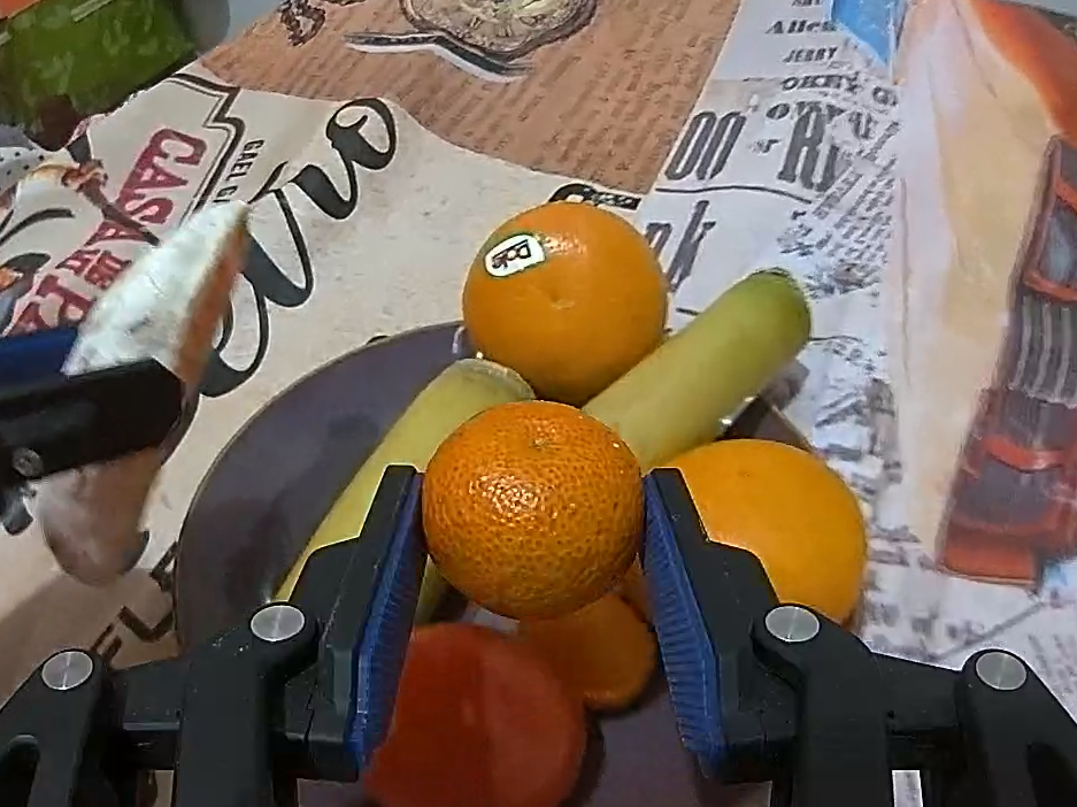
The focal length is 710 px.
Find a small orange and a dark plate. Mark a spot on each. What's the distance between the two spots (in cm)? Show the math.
Small orange: at (562, 290), depth ≈ 21.5 cm
Dark plate: at (262, 498), depth ≈ 20.7 cm
Gap in the image plane ≈ 11.3 cm
Depth gap = 21.5 − 20.7 = 0.8 cm
Total distance = √(gap in the image plane² + depth gap²) = √(11.3² + 0.8²) = 11.3 cm
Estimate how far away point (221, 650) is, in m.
0.071
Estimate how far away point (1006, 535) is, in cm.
17.6
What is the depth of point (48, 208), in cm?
33.1
